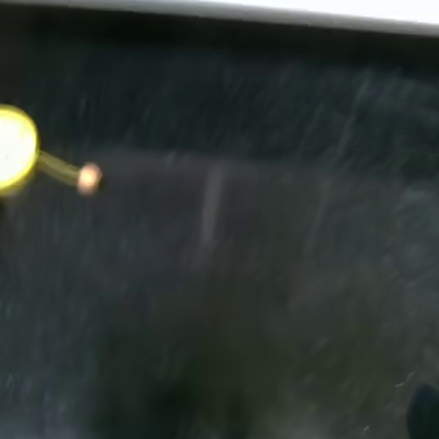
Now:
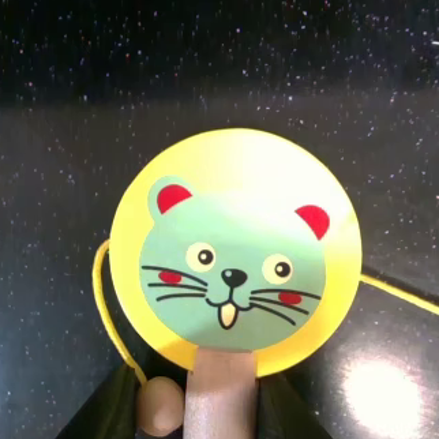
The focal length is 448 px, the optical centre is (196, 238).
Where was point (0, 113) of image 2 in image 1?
out of view
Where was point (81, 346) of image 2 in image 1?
out of view
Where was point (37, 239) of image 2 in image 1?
out of view
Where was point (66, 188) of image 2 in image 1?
out of view
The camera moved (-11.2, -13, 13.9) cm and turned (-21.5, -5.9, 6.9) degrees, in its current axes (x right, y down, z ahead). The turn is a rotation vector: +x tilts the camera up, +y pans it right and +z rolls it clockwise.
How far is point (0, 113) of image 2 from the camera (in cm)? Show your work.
Same point in image 1: out of view, so can't triangulate
Depth: about 10.0 cm
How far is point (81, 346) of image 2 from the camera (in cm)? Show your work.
Same point in image 1: out of view, so can't triangulate
Depth: about 10.1 cm
